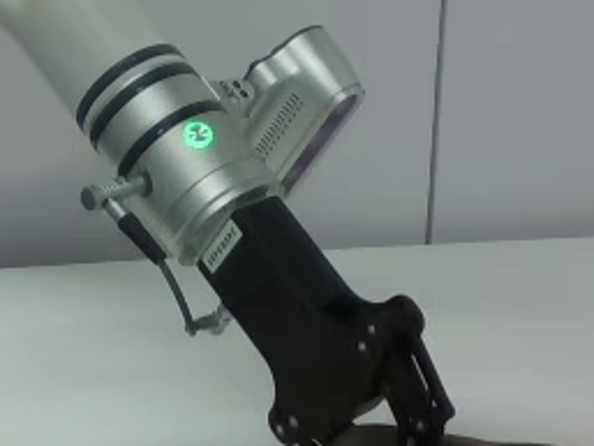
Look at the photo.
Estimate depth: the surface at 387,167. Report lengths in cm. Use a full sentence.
The surface at 387,167 appears at a camera distance of 98.9 centimetres.
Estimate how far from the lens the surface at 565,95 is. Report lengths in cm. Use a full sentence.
Looking through the camera, the surface at 565,95 is about 99.6 centimetres away.
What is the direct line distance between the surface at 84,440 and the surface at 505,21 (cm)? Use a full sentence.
The segment joining the surface at 84,440 and the surface at 505,21 has a length of 44.2 centimetres.
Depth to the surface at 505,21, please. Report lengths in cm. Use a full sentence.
The range from the camera to the surface at 505,21 is 96.4 centimetres.
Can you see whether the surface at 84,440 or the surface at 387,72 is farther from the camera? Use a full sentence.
Looking at the surface at 84,440 and the surface at 387,72, the one further back is the surface at 387,72.
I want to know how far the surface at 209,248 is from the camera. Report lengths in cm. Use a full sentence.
The depth at the surface at 209,248 is 59.5 centimetres.
